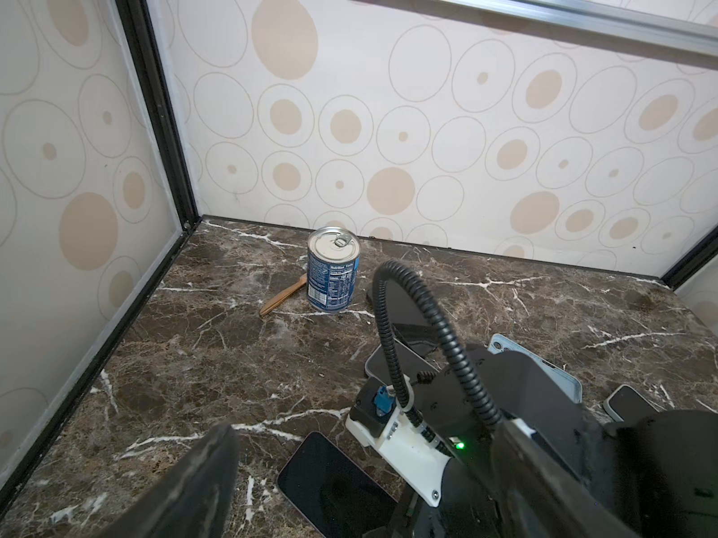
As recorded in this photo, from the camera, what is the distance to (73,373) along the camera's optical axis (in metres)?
0.43

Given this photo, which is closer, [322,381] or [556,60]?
[322,381]

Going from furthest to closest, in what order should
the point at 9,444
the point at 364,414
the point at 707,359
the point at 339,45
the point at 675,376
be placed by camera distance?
1. the point at 707,359
2. the point at 675,376
3. the point at 339,45
4. the point at 9,444
5. the point at 364,414

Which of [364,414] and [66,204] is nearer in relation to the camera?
[364,414]

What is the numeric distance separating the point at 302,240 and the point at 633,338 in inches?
27.11

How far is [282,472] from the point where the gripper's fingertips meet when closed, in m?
0.32

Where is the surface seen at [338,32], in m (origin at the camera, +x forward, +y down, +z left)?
(0.478, -0.351, 0.033)

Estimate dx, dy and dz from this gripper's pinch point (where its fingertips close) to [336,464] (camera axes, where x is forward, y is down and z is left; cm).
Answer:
(26.4, 16.5, 2.6)

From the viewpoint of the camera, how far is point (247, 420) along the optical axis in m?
0.39

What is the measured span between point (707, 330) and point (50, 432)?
1.16 m

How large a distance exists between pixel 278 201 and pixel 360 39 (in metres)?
0.33

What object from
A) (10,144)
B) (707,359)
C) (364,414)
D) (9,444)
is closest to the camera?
(364,414)

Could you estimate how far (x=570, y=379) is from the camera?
19.39 inches

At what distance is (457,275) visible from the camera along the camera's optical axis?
0.64 m

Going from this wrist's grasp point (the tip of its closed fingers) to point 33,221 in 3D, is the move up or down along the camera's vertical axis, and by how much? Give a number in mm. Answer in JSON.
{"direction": "up", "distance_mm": 103}

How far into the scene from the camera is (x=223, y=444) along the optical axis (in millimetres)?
88

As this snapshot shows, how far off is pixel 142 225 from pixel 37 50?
10.37 inches

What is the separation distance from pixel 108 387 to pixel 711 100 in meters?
1.04

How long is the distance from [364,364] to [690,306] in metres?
0.86

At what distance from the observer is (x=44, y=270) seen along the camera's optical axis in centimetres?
37.7

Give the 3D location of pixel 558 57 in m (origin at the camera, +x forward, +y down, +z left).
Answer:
(0.493, -0.326, -0.329)

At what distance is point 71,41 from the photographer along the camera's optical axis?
1.249ft

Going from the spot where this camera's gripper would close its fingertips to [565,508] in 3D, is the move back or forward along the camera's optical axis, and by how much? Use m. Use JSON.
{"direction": "back", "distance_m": 0.033}

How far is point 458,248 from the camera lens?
0.74 meters

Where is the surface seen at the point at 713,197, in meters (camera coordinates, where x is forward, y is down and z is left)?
(0.641, -0.145, -0.765)

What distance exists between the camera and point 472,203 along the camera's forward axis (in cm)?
67.1

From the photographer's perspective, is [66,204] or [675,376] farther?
[675,376]
